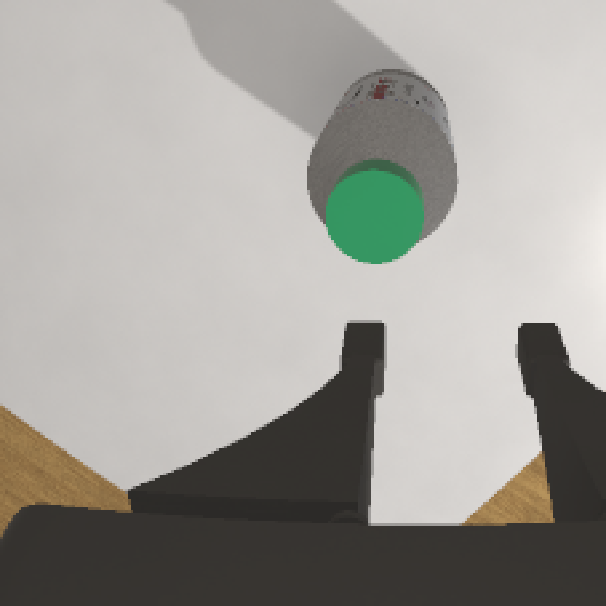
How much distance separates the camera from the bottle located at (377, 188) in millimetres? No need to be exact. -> 226 mm
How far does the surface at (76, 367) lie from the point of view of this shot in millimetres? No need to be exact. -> 435 mm
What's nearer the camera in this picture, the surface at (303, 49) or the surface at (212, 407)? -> The surface at (303, 49)
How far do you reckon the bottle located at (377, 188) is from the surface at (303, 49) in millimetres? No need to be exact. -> 143 mm
